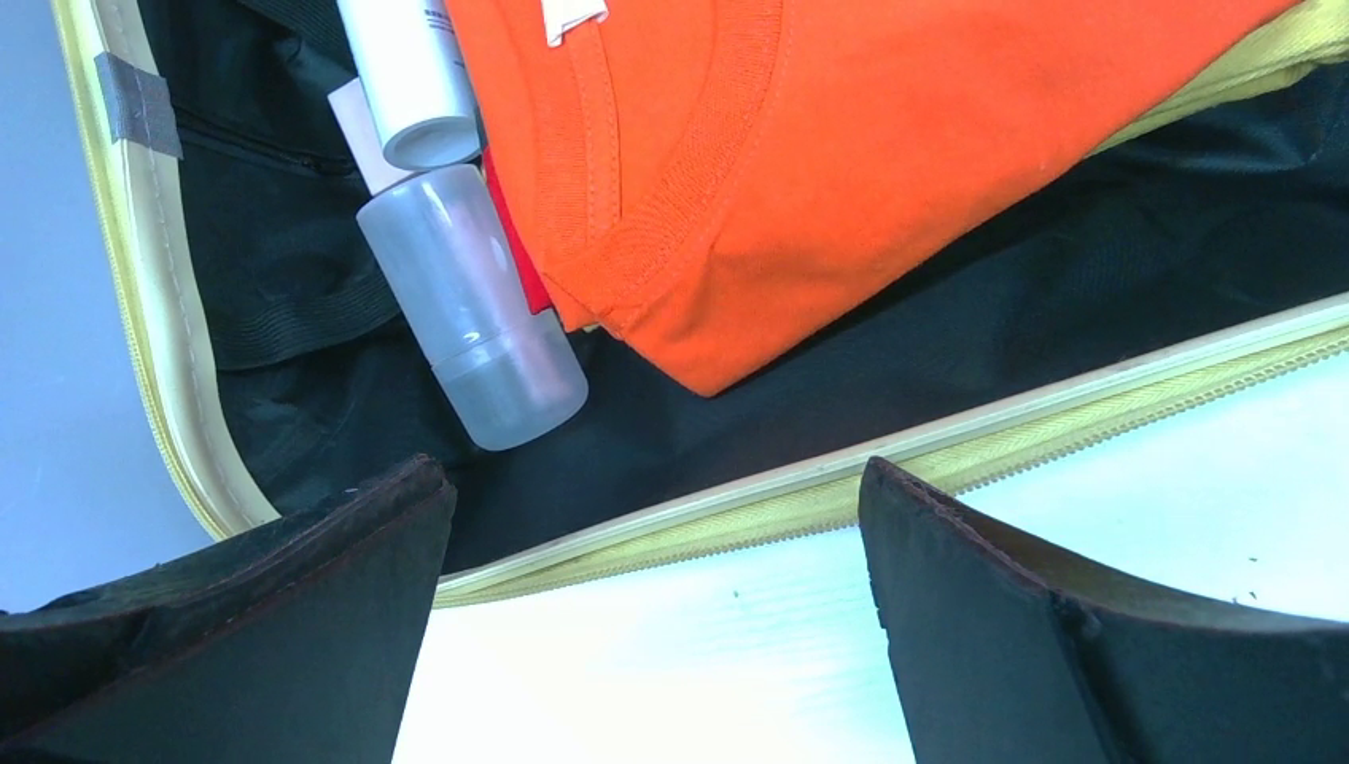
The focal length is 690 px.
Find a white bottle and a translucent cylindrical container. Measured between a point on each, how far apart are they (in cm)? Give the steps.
White bottle: at (400, 32), depth: about 25.4 cm
Translucent cylindrical container: at (498, 349), depth: about 24.3 cm
Difference across the image: about 12.5 cm
Depth difference = 25.4 - 24.3 = 1.1 cm
Straight-line distance = sqrt(difference across the image^2 + depth difference^2) = sqrt(12.5^2 + 1.1^2) = 12.5 cm
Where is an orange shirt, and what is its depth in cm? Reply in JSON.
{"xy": [751, 147], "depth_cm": 20.4}
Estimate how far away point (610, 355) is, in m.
0.269
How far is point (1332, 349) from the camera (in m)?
0.132
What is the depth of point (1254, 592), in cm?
22.3
